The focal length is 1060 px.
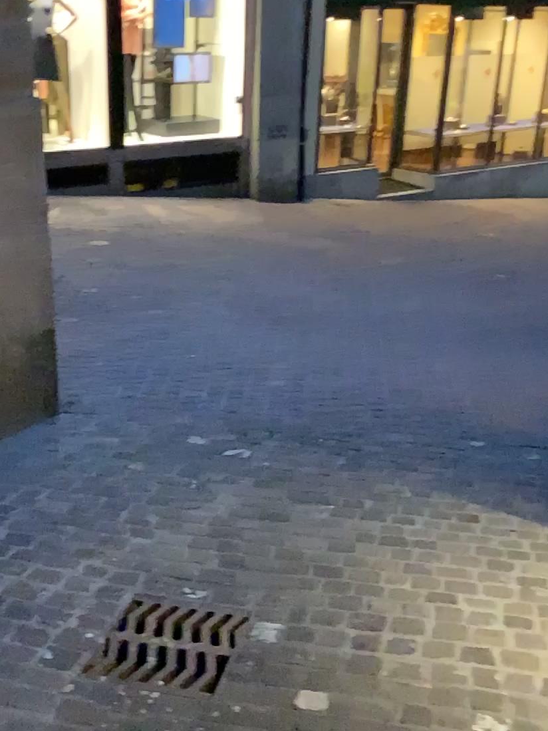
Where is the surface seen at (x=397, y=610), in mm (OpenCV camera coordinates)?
(362, 716, 3062)

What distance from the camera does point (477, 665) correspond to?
9.04 feet

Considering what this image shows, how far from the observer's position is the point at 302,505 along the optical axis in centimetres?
386

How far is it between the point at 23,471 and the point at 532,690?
2.16 meters

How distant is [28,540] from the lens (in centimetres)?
337

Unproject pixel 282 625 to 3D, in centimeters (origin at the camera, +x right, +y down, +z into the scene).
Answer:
(3, 74, 297)

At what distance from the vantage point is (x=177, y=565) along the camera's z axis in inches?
130

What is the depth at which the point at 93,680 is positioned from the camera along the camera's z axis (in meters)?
2.63

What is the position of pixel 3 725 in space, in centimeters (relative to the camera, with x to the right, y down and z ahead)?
(-62, 83, 236)

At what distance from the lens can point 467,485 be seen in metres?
4.18

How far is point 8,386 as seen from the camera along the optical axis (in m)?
4.41

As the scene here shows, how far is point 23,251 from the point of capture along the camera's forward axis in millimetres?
4402

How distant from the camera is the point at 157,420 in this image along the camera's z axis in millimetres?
4768
